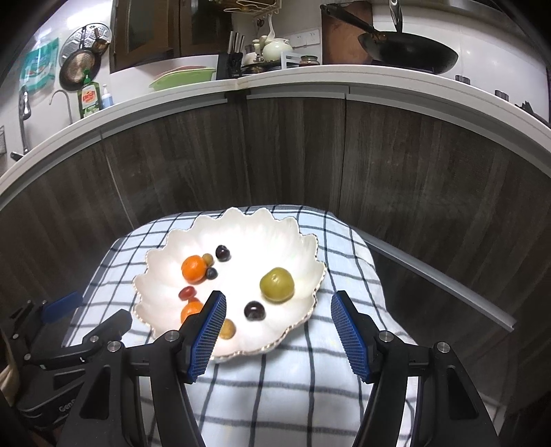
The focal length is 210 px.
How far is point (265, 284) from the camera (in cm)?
28.2
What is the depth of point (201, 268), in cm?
32.6
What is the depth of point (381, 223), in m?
0.45
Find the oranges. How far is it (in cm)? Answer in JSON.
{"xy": [193, 268], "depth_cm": 31.9}
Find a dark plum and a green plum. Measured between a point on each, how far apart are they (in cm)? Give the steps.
Dark plum: pixel (255, 310), depth ≈ 26.6 cm
Green plum: pixel (276, 284), depth ≈ 27.7 cm
Offset across the image ≈ 4.4 cm
Depth offset = 27.7 − 26.6 = 1.1 cm
Distance = √(offset across the image² + depth offset²) = √(4.4² + 1.1²) = 4.5 cm
